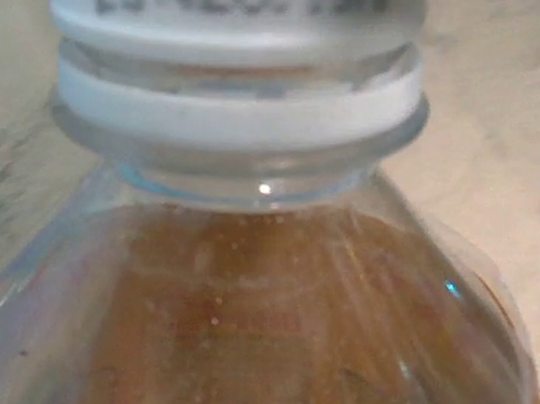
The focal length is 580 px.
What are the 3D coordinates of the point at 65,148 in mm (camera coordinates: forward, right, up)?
(421, -153, 40)

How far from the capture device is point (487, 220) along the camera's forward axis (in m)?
0.303

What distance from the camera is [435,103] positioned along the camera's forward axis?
1.214 ft

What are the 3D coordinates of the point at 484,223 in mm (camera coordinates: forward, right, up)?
(302, 109, -11)

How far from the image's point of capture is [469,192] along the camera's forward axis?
12.50 inches

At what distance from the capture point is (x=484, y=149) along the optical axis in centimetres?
33.6

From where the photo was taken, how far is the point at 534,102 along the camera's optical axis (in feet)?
1.159

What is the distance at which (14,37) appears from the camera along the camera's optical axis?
0.571 m

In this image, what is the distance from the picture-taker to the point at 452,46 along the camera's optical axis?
16.03 inches

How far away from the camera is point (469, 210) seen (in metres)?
0.309

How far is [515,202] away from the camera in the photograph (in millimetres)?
307
